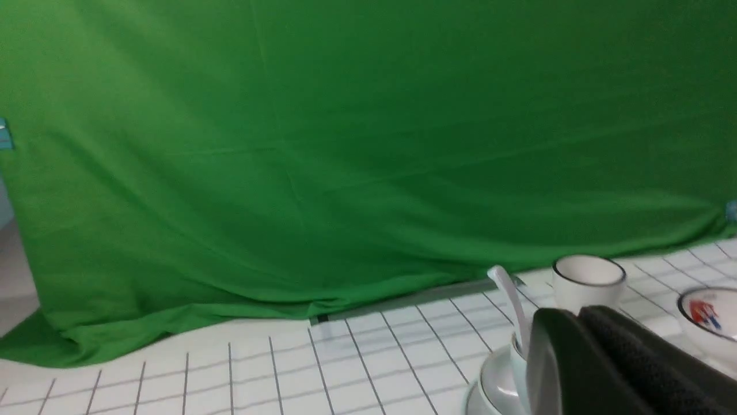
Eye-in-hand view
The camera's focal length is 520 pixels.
Pixel column 670, row 211 is further than pixel column 201, row 109 by how much? Roughly is fine. Around 180 mm deeper.
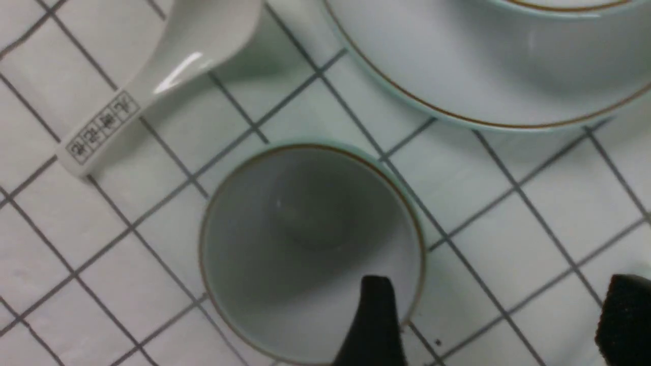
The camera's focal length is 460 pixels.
Pixel column 469, row 184 is further than pixel column 635, row 313 by how much? Roughly is fine. Around 120 mm deeper.
